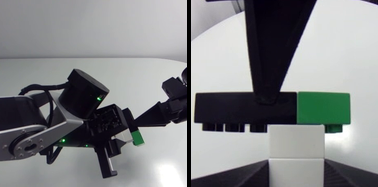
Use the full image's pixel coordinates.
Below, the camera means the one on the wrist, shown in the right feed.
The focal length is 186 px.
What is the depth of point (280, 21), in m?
0.083
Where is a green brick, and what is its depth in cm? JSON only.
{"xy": [324, 107], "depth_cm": 10.8}
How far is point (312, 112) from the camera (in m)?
0.108
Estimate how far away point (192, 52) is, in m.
0.611
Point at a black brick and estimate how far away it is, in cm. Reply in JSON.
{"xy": [245, 110], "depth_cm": 10.7}
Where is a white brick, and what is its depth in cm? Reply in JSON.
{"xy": [296, 148], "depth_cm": 10.4}
